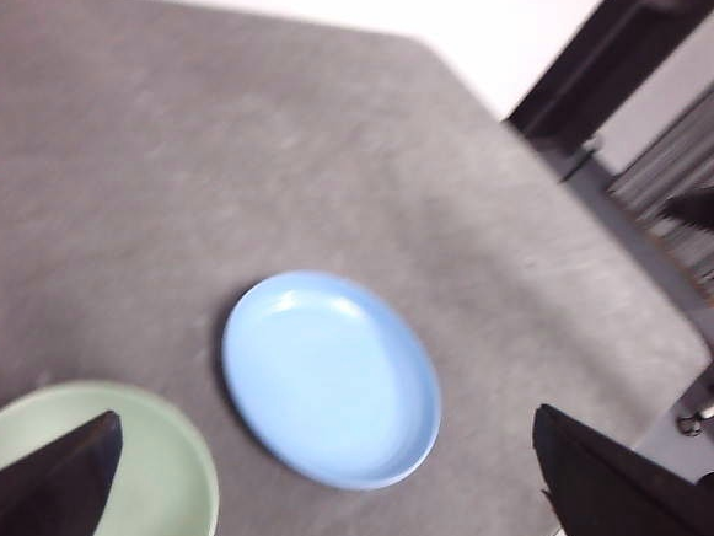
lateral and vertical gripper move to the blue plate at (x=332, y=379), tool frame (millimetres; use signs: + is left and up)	[-1, -173]
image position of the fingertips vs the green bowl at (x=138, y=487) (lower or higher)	higher
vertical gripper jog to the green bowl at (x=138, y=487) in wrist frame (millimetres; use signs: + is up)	-174
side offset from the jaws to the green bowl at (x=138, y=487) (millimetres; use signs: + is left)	124
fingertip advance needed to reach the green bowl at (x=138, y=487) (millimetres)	188
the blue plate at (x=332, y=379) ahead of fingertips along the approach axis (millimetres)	323
